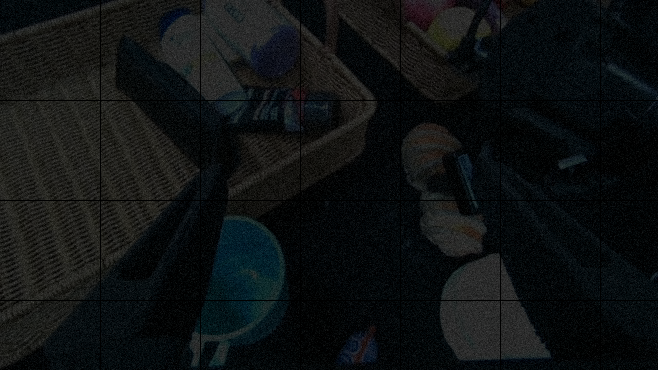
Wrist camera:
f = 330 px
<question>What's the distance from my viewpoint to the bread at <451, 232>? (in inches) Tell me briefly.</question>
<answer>The scene depth at the bread at <451, 232> is 11.4 inches.</answer>
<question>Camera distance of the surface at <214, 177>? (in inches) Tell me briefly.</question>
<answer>The surface at <214, 177> is at a depth of 4.2 inches.</answer>
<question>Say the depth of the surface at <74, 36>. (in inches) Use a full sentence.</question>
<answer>The distance from the camera to the surface at <74, 36> comes out to 15.0 inches.</answer>
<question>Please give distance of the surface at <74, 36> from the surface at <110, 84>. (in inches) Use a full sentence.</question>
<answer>The vector from the surface at <74, 36> to the surface at <110, 84> has a length of 2.4 inches.</answer>
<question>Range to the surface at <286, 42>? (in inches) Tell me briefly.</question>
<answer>The surface at <286, 42> is at a depth of 14.3 inches.</answer>
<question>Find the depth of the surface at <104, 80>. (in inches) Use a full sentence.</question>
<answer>Looking through the camera, the surface at <104, 80> is about 15.8 inches away.</answer>
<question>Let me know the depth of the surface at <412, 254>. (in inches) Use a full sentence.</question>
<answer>Relative to the camera, the surface at <412, 254> sits at a depth of 12.5 inches.</answer>
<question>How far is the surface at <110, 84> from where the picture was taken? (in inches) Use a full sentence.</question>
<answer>The distance from the camera to the surface at <110, 84> is 15.7 inches.</answer>
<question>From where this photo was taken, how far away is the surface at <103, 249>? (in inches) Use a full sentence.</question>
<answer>From where the picture was taken, the surface at <103, 249> is about 12.0 inches away.</answer>
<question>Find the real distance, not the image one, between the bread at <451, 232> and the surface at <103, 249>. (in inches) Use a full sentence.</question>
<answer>The Euclidean distance from the bread at <451, 232> to the surface at <103, 249> measures 12.5 inches.</answer>
